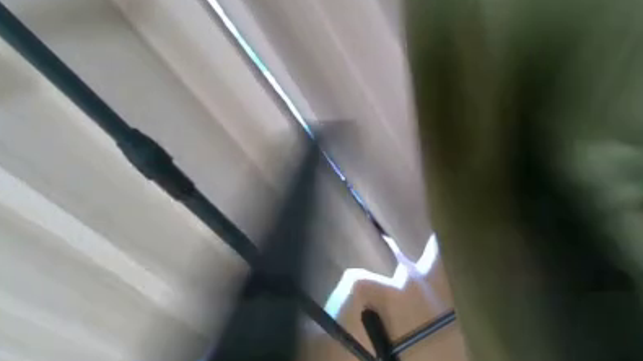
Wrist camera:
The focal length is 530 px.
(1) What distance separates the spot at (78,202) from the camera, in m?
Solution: 0.845 metres.
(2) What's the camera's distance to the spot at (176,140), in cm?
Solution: Maybe 80.8 centimetres.
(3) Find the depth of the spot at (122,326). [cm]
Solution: The spot at (122,326) sits about 109.0 centimetres away.
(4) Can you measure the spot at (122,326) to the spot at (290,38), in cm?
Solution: Approximately 69.3 centimetres.
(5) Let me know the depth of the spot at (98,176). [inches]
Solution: Maybe 32.1 inches.
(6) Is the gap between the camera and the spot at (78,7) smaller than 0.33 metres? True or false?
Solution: False
